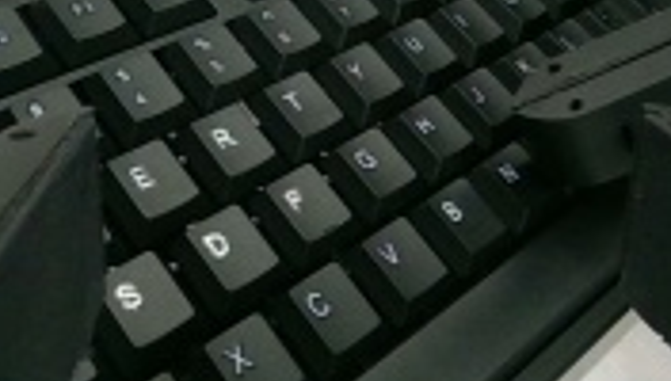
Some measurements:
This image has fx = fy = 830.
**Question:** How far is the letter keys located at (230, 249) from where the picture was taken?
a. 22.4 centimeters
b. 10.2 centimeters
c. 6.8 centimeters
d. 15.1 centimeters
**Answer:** d

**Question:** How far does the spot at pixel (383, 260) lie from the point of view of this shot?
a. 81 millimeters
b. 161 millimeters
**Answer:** b

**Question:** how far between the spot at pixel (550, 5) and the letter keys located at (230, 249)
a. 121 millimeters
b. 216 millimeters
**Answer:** a

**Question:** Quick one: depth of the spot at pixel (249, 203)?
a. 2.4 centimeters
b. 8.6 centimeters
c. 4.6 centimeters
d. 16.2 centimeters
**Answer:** d

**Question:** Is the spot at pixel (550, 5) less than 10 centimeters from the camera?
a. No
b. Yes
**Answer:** a

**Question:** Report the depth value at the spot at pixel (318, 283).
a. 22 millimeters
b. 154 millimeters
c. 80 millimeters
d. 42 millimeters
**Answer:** b

